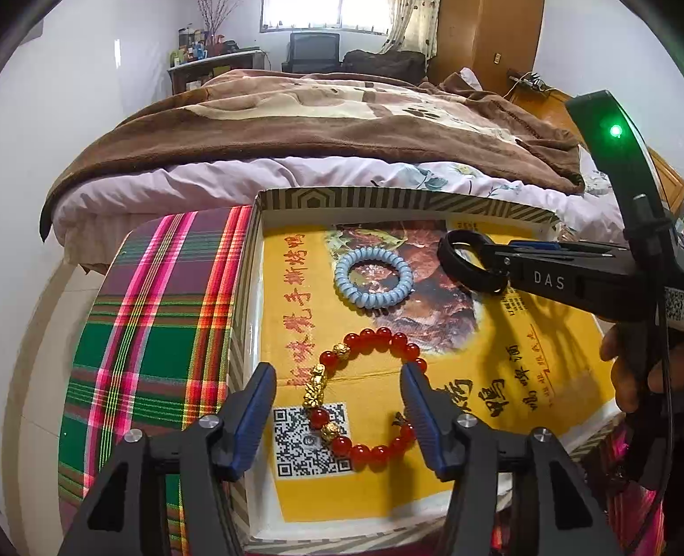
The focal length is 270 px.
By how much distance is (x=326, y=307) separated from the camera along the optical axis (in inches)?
6.85

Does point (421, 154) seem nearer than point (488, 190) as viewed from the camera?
No

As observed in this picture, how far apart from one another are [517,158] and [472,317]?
2.589 feet

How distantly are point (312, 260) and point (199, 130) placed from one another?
20.32 inches

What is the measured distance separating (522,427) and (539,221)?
245mm

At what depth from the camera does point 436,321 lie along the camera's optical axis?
170 mm

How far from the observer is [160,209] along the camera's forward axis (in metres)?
0.376

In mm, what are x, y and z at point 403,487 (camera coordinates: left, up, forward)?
(-31, -103, 103)

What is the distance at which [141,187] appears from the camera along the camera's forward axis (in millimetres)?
353

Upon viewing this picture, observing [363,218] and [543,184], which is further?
[543,184]

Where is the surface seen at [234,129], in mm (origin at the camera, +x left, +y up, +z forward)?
(236, 331, 506)

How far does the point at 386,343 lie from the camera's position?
155 millimetres

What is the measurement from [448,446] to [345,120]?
0.704 meters

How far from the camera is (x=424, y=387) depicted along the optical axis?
3.55 inches

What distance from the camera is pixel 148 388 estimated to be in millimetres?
125

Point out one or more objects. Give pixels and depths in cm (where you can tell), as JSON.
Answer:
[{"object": "pale blue coil band", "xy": [373, 276]}, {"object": "shallow box", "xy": [387, 198], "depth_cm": 22.8}, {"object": "red bead bracelet", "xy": [369, 398]}, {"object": "yellow printed sheet", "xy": [511, 354], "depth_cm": 15.7}, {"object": "black band", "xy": [470, 261]}, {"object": "plaid cloth", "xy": [152, 323], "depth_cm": 15.6}]

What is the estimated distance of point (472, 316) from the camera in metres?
0.175

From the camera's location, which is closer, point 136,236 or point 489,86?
point 136,236
